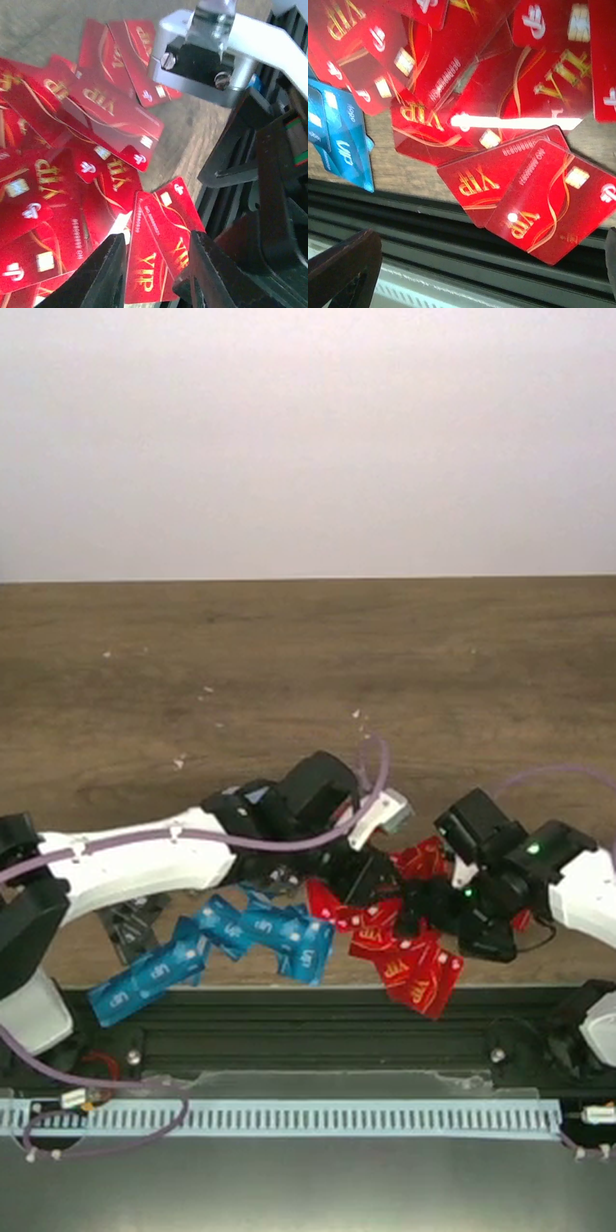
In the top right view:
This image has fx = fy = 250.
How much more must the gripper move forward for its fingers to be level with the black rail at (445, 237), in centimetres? 8.4 cm
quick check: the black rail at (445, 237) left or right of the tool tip left
